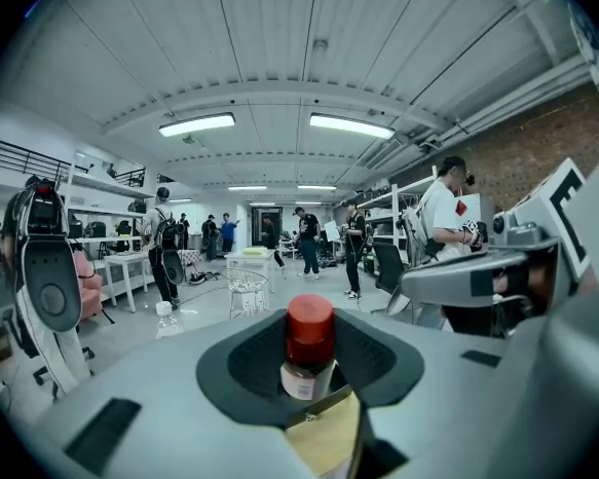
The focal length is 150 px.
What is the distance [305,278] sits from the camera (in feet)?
12.008

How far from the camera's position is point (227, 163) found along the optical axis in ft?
10.753

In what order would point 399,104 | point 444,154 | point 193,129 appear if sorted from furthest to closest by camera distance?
point 444,154 > point 193,129 > point 399,104

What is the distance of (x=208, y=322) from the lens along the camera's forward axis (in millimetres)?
1697

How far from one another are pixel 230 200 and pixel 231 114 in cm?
349.0

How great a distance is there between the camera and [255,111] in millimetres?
1867

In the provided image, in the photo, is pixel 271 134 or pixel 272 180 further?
pixel 272 180

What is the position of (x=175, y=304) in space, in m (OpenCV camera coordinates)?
(-1.877, 0.985, 1.916)

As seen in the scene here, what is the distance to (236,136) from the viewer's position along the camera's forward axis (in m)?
2.488

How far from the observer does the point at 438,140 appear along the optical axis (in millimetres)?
1595

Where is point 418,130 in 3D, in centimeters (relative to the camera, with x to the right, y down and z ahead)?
(203.0, -189.3, 188.4)

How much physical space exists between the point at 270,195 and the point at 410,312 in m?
4.662

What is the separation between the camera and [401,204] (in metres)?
2.956

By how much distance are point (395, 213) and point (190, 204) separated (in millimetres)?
5842

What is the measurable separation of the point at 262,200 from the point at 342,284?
347.8 centimetres

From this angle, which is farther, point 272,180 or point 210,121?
point 272,180

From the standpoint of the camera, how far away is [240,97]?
138.1 cm

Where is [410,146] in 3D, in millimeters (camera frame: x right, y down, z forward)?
(1962, -1665, 2115)

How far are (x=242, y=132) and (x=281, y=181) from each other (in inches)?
92.86

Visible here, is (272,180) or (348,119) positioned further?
(272,180)

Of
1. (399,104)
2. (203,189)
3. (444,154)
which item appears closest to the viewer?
(399,104)

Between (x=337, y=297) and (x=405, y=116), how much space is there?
2964 millimetres

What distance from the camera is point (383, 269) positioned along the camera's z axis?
1745mm
